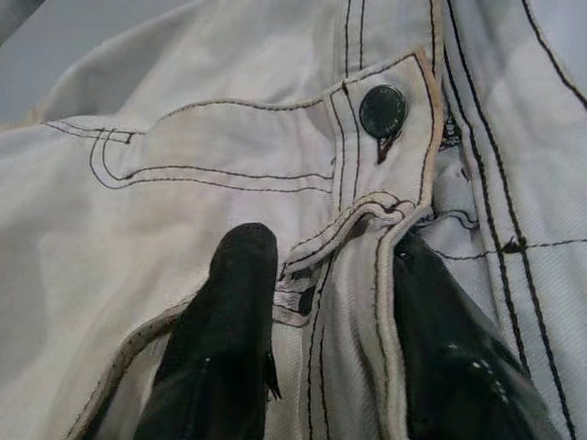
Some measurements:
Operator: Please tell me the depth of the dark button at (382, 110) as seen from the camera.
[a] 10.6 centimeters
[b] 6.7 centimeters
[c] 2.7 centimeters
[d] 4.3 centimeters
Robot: [a] 10.6 centimeters
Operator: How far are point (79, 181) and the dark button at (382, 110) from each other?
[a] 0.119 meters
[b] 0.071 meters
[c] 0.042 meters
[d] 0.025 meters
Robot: [a] 0.119 meters
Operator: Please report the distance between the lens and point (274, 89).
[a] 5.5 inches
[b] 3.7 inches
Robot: [a] 5.5 inches
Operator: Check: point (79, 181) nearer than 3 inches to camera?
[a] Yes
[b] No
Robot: [b] No
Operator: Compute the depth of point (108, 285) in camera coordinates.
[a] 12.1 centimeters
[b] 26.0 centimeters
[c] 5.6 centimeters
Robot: [a] 12.1 centimeters
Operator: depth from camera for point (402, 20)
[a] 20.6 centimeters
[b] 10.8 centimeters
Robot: [b] 10.8 centimeters
